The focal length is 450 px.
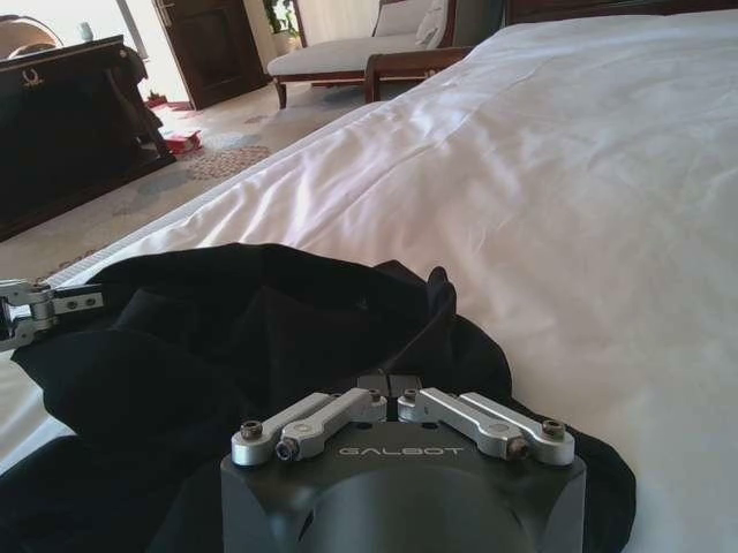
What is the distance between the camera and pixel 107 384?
252 mm

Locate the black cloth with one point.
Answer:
[266, 334]

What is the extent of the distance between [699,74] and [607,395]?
2.227ft

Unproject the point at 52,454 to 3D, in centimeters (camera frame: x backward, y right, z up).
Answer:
(-25.1, -17.4, -9.9)

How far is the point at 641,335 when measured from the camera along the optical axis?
0.315 m

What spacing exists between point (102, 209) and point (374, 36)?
8.036ft

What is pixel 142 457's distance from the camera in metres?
0.254

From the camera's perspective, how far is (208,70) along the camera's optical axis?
4.422m

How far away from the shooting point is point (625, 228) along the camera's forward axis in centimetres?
41.2

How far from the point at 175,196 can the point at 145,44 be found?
2.670 meters

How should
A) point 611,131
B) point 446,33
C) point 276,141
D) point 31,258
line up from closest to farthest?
1. point 611,131
2. point 31,258
3. point 446,33
4. point 276,141

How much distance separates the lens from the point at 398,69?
163.3 cm

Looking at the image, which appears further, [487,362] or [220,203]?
[220,203]

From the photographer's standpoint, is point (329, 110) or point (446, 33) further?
point (329, 110)

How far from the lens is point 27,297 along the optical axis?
0.264m

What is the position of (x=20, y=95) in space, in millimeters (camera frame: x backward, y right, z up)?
(-2439, -1863, 1005)

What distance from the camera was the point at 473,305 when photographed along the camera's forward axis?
37.0cm

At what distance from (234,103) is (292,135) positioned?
5.498 feet
